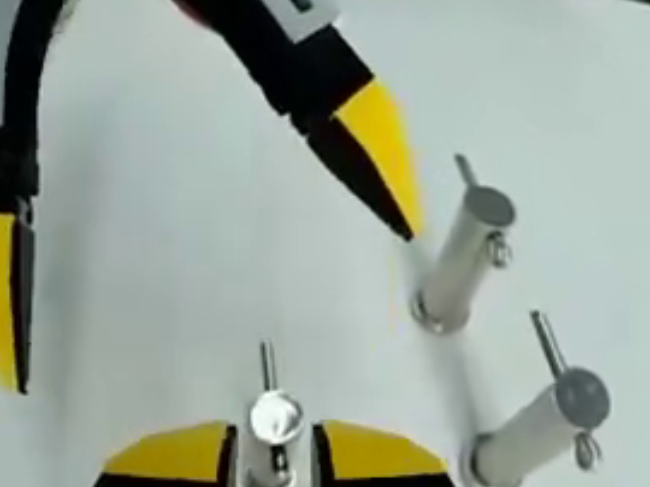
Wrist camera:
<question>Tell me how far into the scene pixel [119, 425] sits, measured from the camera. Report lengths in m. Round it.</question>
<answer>approximately 0.17 m</answer>
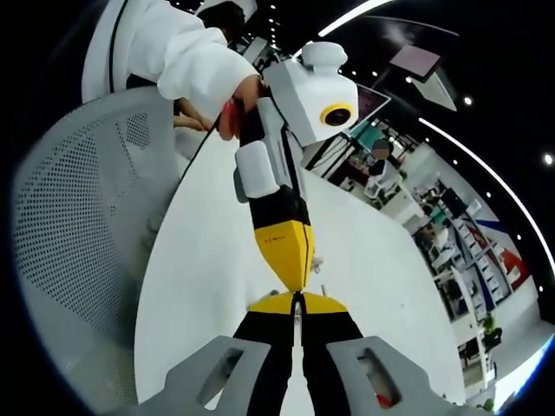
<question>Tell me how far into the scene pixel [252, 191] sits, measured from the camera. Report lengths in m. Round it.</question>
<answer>approximately 0.11 m</answer>
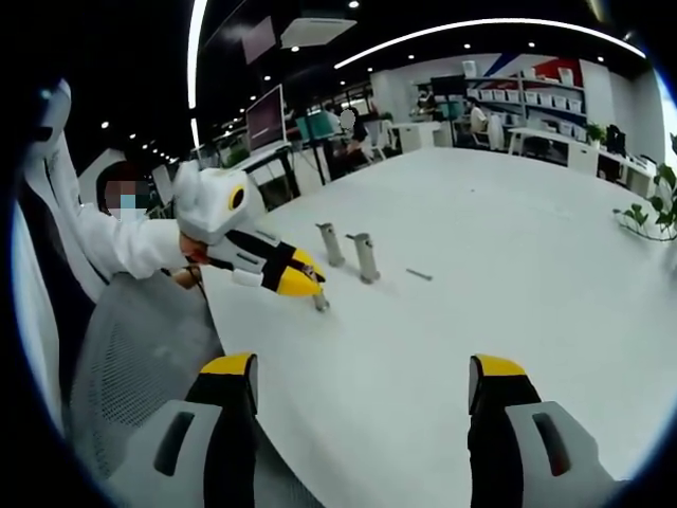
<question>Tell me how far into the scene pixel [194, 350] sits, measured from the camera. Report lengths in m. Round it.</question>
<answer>approximately 0.23 m</answer>
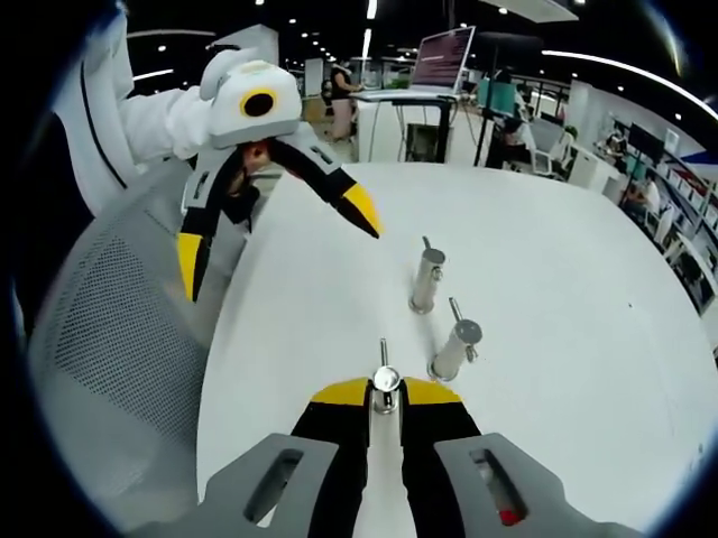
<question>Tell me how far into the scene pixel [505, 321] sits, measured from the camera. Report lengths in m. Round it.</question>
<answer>approximately 0.22 m</answer>
